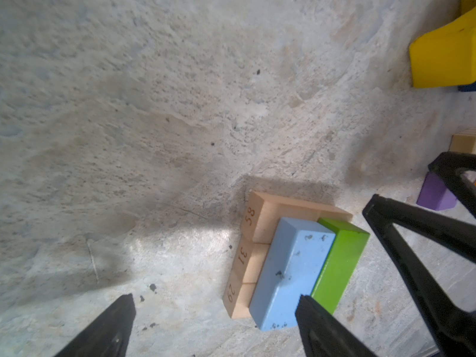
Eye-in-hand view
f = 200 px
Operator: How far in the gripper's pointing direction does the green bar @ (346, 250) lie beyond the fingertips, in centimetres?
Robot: Roughly 2.7 cm.
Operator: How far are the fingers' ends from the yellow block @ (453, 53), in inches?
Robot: Roughly 7.2 in.
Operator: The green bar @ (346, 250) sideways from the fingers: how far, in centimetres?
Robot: 7.8 cm right.
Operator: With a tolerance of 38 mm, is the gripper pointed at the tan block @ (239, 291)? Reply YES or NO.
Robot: YES.
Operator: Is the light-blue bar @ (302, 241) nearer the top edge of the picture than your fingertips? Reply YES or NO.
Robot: YES.
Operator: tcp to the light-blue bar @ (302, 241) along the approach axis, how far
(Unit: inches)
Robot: Roughly 0.7 in.
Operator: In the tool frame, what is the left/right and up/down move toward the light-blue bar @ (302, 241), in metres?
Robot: 0.045 m right and 0.021 m up.
